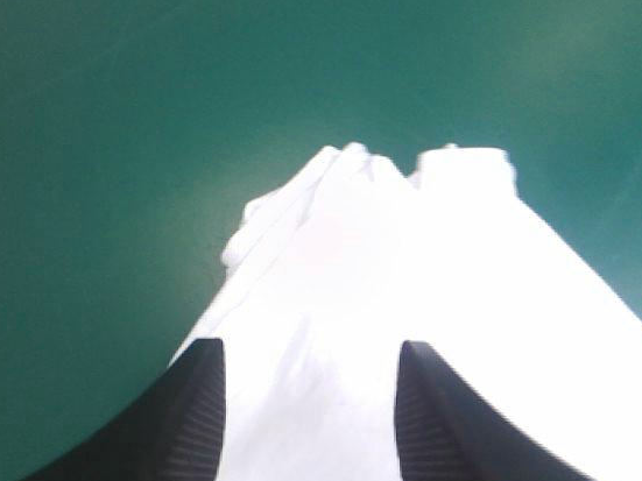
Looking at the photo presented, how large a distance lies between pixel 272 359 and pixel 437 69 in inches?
5.84

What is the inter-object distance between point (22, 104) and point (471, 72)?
24.8 centimetres

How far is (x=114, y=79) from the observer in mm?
312

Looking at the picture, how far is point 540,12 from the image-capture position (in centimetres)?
25.6

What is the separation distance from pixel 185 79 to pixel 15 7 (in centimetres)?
14.2

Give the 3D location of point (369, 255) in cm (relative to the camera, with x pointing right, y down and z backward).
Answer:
(2.0, 0.6, -24.0)

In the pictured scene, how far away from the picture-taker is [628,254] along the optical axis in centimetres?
21.9

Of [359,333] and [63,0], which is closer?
[359,333]

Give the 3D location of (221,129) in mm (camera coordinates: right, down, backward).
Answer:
(-49, -55, -285)

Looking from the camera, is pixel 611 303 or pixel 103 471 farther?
pixel 611 303

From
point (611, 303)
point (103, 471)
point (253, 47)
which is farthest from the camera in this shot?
point (253, 47)

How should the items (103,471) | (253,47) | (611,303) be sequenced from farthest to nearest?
(253,47), (611,303), (103,471)

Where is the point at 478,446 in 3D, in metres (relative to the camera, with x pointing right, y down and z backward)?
(0.022, 0.028, -0.081)

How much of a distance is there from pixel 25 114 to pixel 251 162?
147 millimetres

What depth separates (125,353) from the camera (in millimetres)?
267

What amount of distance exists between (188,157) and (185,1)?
9.6cm

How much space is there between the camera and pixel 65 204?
0.30 m

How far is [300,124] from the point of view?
0.27m

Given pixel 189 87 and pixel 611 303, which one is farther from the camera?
pixel 189 87

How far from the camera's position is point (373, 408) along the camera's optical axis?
0.738 feet

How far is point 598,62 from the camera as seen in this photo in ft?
0.79

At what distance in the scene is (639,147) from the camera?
0.23 meters

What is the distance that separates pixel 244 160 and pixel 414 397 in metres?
0.19
